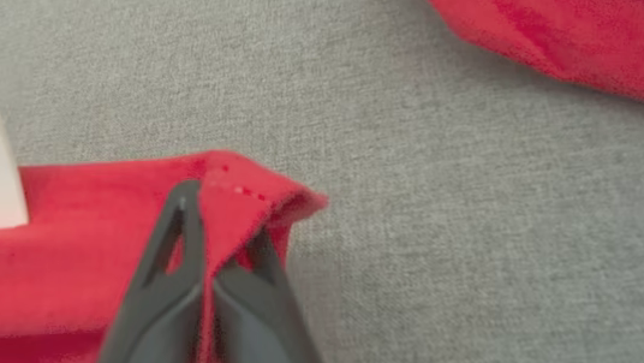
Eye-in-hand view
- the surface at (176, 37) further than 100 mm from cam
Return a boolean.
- True
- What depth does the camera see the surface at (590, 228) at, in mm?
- 147 mm.
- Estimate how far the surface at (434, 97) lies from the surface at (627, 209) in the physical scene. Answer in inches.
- roughly 2.1 in
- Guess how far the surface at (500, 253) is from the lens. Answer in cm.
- The depth is 14.7 cm.
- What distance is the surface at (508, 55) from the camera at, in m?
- Roughly 0.160 m from the viewpoint.
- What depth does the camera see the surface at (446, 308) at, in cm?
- Somewhere near 14.3 cm.
